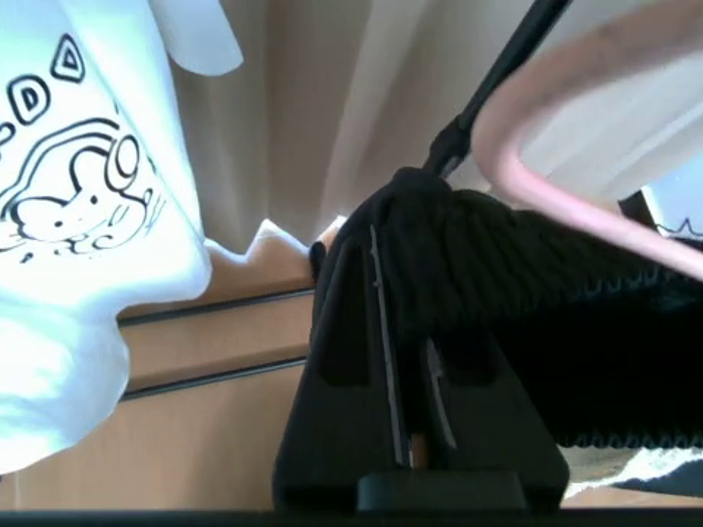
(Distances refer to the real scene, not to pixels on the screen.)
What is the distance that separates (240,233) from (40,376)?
2.087 feet

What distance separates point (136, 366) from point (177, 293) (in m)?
0.436

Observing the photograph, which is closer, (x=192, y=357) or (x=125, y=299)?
(x=125, y=299)

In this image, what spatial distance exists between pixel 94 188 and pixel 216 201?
436mm

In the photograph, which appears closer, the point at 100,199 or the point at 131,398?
the point at 100,199

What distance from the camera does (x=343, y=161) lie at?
33.80 inches

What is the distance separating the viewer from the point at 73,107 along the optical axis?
356mm

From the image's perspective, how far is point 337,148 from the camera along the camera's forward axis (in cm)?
77.1

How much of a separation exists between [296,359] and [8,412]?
816 mm

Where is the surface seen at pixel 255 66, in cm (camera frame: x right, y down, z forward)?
(-12.8, -26.2, 63.4)

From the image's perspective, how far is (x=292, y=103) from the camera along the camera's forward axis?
2.307 ft

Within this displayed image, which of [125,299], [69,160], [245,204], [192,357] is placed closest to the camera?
[69,160]

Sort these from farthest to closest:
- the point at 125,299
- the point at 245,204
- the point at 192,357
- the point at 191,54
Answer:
the point at 192,357
the point at 245,204
the point at 125,299
the point at 191,54

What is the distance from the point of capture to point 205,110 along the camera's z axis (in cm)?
59.3

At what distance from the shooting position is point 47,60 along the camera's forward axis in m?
0.317

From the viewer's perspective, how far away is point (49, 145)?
1.159ft

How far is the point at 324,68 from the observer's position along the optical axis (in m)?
0.606

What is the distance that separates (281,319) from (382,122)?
608mm

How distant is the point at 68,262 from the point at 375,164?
60.6 cm

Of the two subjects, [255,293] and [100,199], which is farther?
[255,293]

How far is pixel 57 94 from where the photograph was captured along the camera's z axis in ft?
1.103

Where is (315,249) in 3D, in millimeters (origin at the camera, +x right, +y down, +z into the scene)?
(-97, -37, 1281)

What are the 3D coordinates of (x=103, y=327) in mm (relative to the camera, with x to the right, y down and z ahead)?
(-365, 94, 698)
